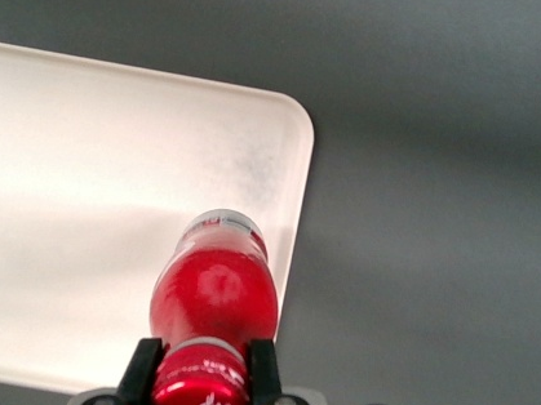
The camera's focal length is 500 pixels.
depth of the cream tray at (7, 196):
38.1 centimeters
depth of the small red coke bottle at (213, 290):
16.7 centimeters
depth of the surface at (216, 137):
39.4 centimeters
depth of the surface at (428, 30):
40.5 centimeters
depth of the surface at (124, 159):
38.8 centimeters
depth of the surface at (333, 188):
40.9 centimeters
